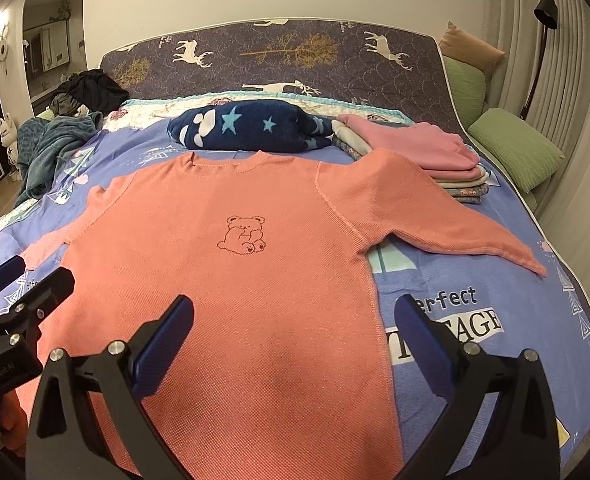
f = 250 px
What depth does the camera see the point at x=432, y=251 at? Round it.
Approx. 10 inches
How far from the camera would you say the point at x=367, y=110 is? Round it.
Approx. 31 inches
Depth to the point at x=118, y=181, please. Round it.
Approx. 13 inches
